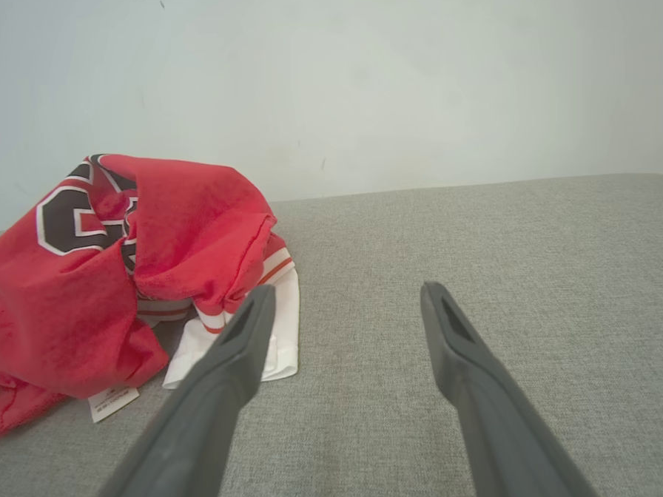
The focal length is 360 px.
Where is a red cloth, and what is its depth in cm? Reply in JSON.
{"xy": [66, 344], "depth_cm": 17.9}
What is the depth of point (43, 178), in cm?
64.4
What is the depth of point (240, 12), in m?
0.490
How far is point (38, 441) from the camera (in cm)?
19.3
